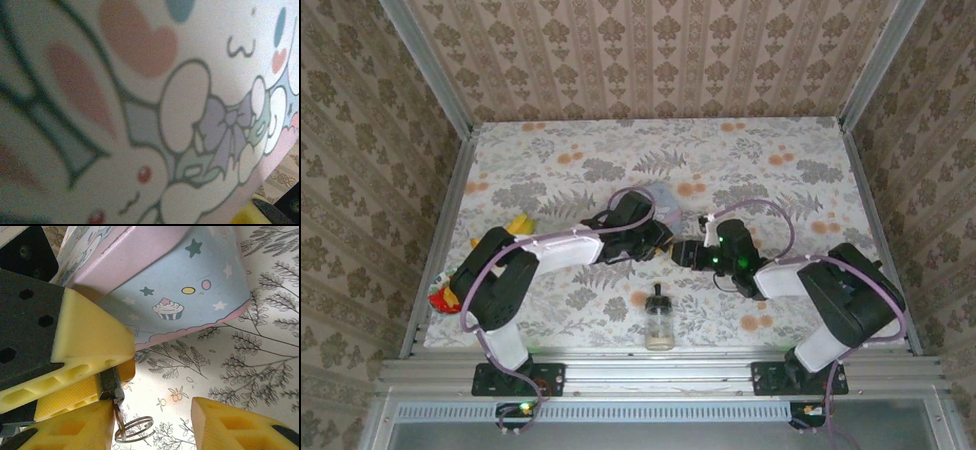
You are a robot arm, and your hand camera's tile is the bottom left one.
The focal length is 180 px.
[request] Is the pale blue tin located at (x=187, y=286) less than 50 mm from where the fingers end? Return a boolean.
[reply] False
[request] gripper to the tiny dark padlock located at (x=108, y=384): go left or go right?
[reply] Left
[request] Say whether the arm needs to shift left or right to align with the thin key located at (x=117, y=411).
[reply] Left
